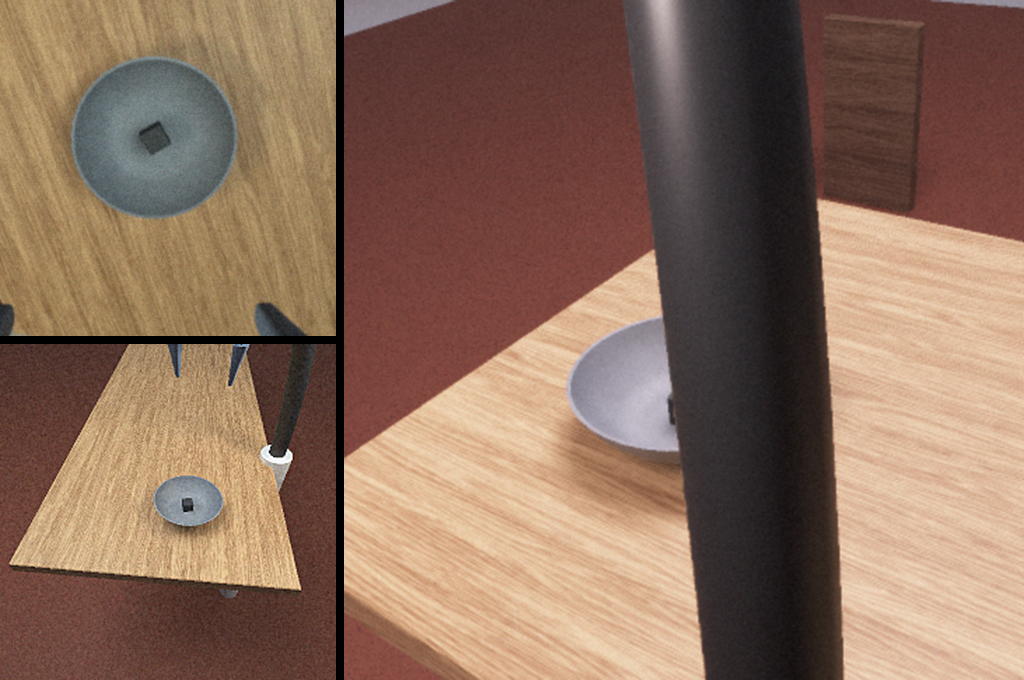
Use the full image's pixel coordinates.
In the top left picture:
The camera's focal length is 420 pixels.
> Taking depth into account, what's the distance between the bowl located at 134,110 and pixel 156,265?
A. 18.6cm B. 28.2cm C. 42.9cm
A.
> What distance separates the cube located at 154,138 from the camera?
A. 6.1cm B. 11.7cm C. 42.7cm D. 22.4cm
C.
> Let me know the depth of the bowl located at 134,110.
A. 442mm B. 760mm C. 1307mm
A.
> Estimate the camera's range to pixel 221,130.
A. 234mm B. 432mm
B.
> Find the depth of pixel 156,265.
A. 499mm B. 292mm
A.
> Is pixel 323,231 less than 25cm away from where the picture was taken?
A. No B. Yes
A.
